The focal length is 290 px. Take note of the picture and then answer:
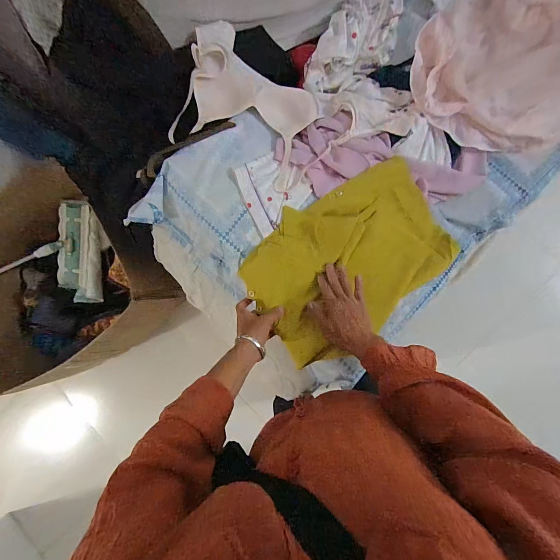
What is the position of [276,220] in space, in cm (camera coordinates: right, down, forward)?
(-0.6, -11.8, 58.1)

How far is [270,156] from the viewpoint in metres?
0.61

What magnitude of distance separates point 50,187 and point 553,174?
1567 millimetres

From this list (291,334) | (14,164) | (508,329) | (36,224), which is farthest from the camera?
(508,329)

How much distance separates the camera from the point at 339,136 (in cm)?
59.7

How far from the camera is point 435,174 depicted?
0.63 m

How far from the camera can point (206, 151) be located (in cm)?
59.3

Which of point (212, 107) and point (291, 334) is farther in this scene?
point (212, 107)

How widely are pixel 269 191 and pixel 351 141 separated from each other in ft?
0.65

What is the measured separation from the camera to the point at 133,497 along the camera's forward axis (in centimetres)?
28.5

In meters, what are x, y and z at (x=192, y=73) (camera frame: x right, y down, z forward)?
(-0.175, -0.413, 0.589)

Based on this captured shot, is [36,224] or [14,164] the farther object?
[36,224]

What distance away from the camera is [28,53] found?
829 millimetres

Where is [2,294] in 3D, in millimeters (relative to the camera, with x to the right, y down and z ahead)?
(-1053, 54, 1117)

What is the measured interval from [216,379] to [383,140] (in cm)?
56.2

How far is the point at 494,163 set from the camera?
636 millimetres

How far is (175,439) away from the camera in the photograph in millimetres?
338

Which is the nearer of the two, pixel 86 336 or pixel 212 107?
pixel 212 107

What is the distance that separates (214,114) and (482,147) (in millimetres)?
574

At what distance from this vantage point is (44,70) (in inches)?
34.45

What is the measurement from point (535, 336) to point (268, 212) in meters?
1.38

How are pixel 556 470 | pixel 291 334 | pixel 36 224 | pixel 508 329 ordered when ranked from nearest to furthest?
pixel 556 470, pixel 291 334, pixel 36 224, pixel 508 329

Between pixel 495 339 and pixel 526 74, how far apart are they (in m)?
1.19
